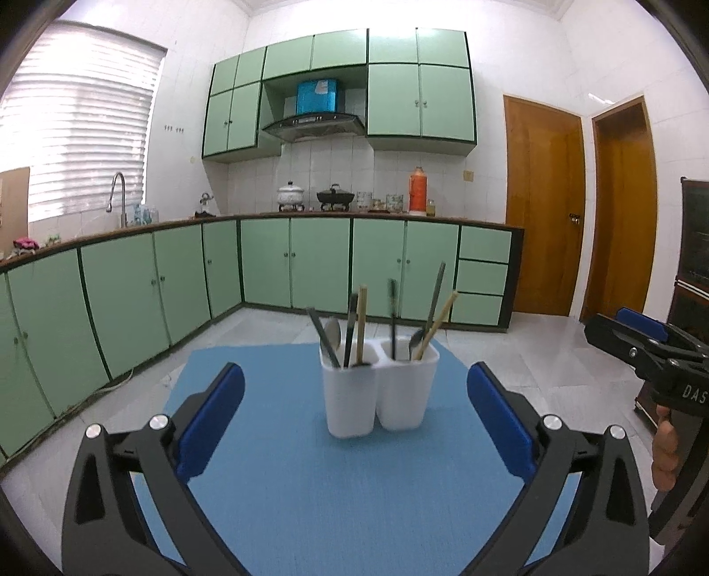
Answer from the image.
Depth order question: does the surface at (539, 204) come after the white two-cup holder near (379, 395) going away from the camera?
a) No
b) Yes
b
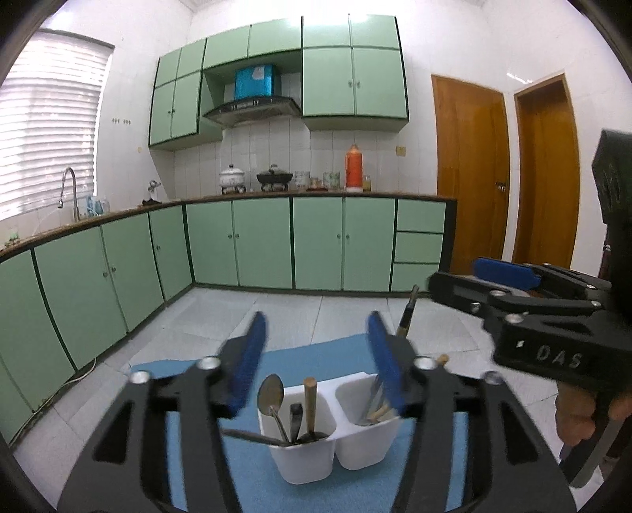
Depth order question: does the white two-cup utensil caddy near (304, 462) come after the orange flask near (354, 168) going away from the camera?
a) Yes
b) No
b
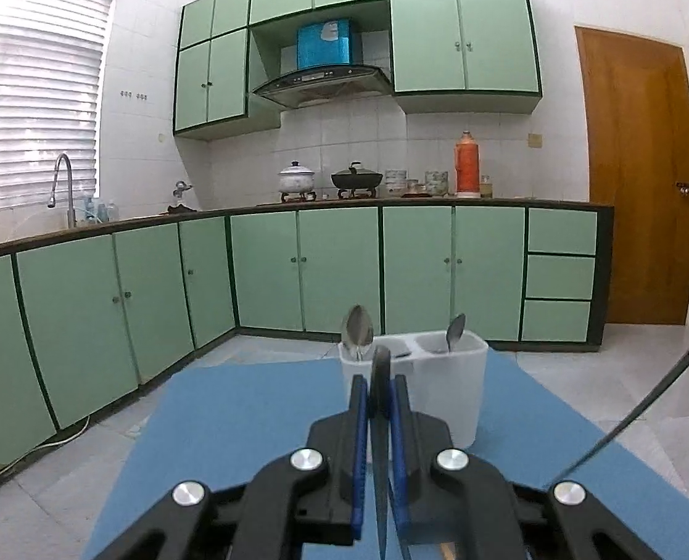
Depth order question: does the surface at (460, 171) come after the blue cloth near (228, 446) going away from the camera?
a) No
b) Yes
b
